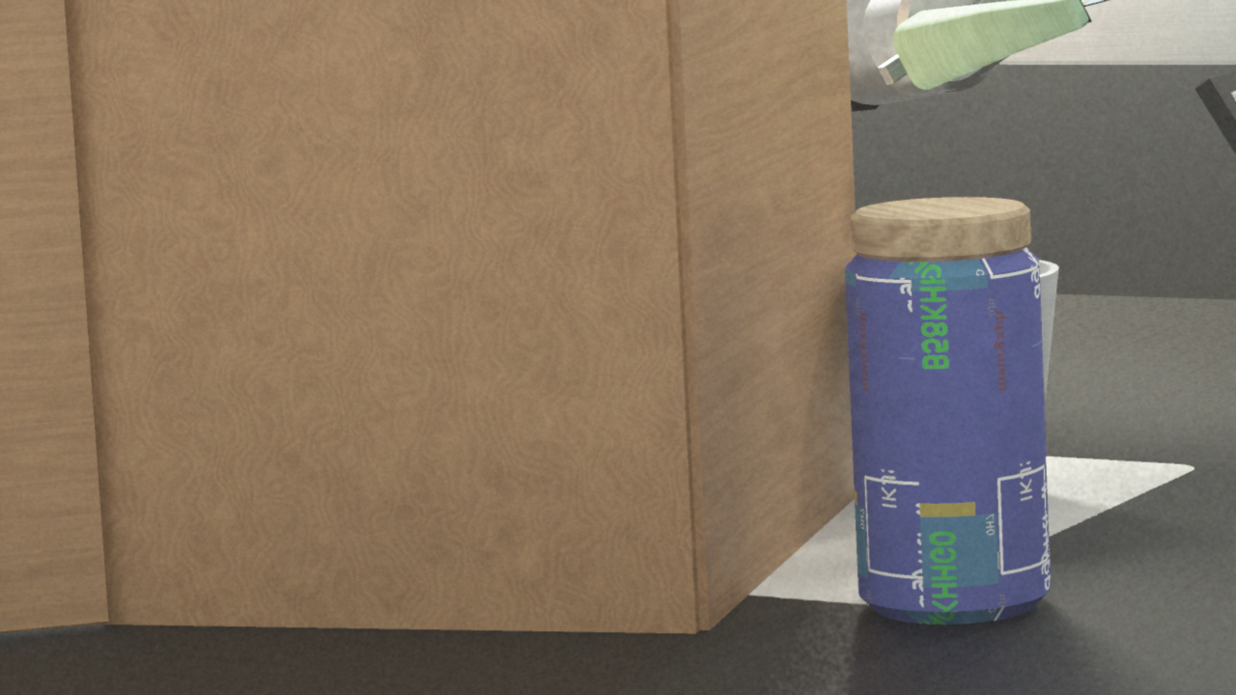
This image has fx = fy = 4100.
1. Who's farther from the camera here, the spot at [1064, 494] or the jar near [947, 410]?
the spot at [1064, 494]
2. How far off is the spot at [179, 357] from whoever took this picture? Round it.
1.5 metres
3. distance from camera to the spot at [986, 610]? Round it.
1.4 metres
4. So how far away from us is the spot at [246, 44] in this picture? Round it.
1.5 metres
5. how far away is the spot at [505, 413] from the camera in this shot
Round it.
1.5 metres
